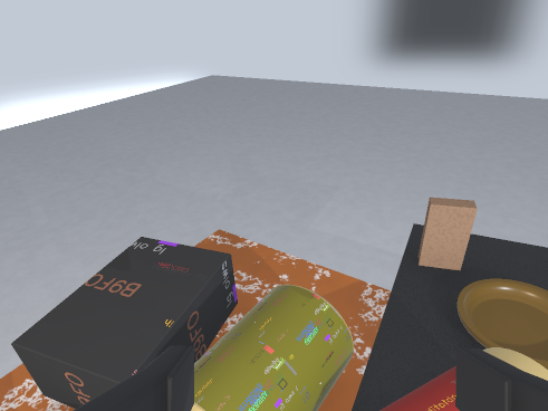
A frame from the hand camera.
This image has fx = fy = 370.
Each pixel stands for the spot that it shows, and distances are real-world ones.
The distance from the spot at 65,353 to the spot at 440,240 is 32.5 cm.
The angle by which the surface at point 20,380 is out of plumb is 90 degrees.
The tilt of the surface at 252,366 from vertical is 77 degrees.
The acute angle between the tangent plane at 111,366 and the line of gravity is 90 degrees.
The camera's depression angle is 28 degrees.
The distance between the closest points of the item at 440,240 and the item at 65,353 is 18.7 cm.
